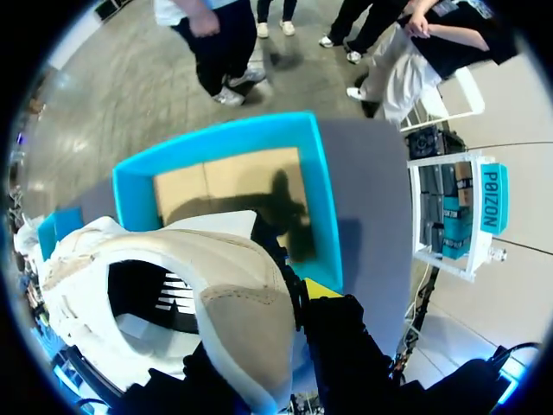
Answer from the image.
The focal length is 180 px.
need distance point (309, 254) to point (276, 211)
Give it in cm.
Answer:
12.9 centimeters
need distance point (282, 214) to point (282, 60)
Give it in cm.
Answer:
137.2 centimeters
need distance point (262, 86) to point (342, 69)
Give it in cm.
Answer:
71.2 centimeters
